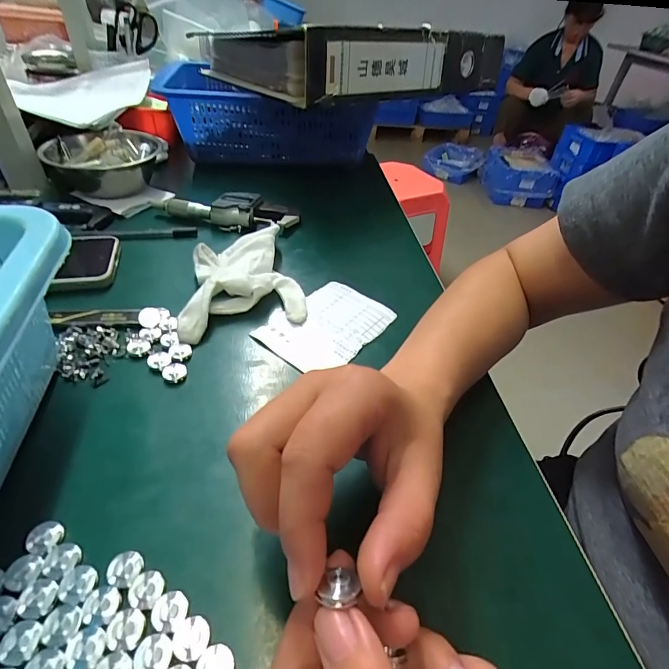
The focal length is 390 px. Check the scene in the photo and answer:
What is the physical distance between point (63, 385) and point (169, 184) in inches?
12.87

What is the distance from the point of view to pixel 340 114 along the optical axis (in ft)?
1.58

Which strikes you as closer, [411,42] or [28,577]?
[28,577]

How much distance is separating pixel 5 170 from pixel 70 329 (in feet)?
0.95

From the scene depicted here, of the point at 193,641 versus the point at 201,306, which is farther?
the point at 201,306

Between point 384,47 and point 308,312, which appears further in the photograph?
point 384,47

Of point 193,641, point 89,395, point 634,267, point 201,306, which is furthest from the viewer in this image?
point 201,306

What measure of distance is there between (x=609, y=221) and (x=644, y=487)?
14.7 cm

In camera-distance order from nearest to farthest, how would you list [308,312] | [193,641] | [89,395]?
[193,641] → [89,395] → [308,312]

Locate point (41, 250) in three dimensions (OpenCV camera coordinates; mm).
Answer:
(-152, -44, 205)

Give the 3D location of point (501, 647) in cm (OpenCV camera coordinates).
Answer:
(7.7, 14.4, 18.2)

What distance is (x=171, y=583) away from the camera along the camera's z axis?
0.616ft

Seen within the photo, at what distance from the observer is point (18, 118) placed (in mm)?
426

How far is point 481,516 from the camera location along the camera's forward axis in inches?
8.79

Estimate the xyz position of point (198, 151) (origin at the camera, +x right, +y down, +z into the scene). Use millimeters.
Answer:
(-182, -245, 529)

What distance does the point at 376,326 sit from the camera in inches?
13.05

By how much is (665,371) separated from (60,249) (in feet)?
1.09

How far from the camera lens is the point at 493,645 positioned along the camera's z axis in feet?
0.60

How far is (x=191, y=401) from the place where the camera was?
267mm

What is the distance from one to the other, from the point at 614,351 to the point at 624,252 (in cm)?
50.0

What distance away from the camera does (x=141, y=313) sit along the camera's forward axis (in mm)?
310

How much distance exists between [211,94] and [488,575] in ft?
1.78

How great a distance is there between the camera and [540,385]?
659 mm
